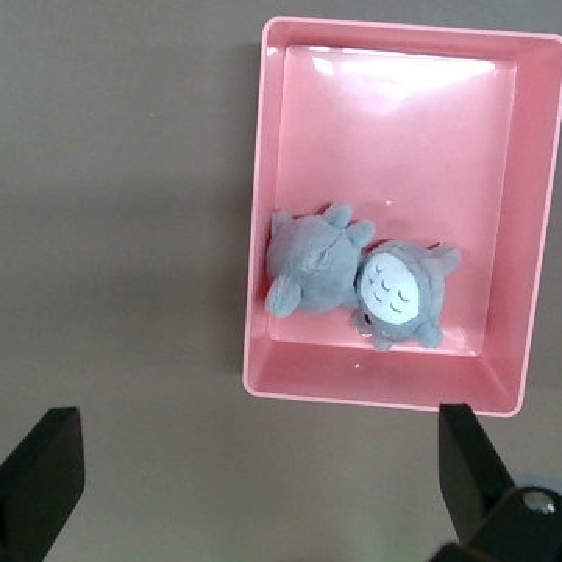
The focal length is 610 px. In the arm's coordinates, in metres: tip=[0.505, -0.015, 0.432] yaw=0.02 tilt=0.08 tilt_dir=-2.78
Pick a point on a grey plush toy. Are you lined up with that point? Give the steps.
Grey plush toy: at (401, 275)
Spot straight below the gripper: (318, 193)
Offset right in the picture ≈ 0.076 m
Offset up in the picture ≈ -0.066 m
Picture right, in the arm's axes = (cos(yaw), sin(yaw)) = (cos(0.02), sin(0.02)) = (1.000, 0.020)
Picture up, in the arm's axes = (-sin(yaw), cos(yaw)) = (-0.020, 1.000)
Move = offset right * picture right + offset up * picture up = 0.076 * (1.000, 0.020) + (-0.066) * (-0.020, 1.000) = (0.077, -0.064) m
Target = tip + move = (0.505, -0.015) + (0.077, -0.064) = (0.582, -0.079) m
Distance to move = sqrt(0.077^2 + (-0.064)^2) = 0.100 m
Lined up (within 0.02 m)? 0.100 >= 0.02, so no
